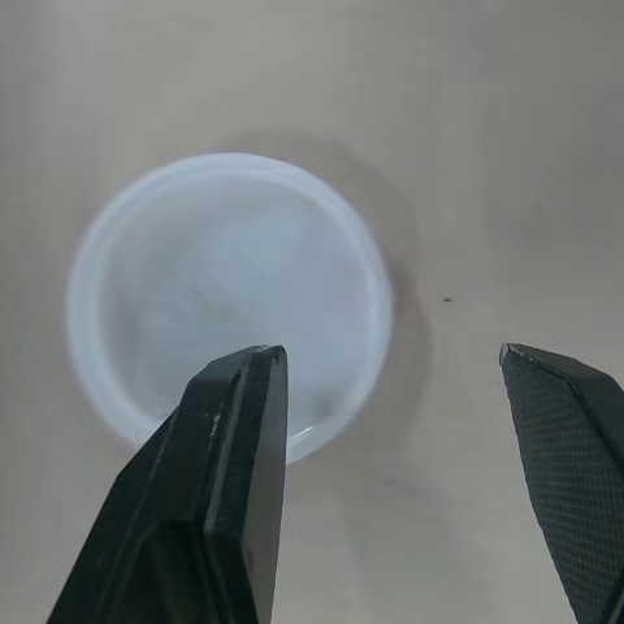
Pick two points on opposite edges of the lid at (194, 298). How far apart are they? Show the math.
Physical size ≈ 7.4 cm
Edges: (68, 281), (391, 325)
Apparent size = sqrt((391 - 68)^2 + (325 - 281)^2) = 326 px
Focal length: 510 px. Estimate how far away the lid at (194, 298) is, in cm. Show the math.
Depth = focal length * physical size / apparent size = 510 * 7.4 / 326 = 11.6 cm
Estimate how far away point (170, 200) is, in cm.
11.5
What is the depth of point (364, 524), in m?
0.110
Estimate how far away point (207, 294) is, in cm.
11.7
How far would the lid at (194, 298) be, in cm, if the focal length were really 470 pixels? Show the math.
Depth = focal length * physical size / apparent size = 470 * 7.4 / 326 = 10.7 cm
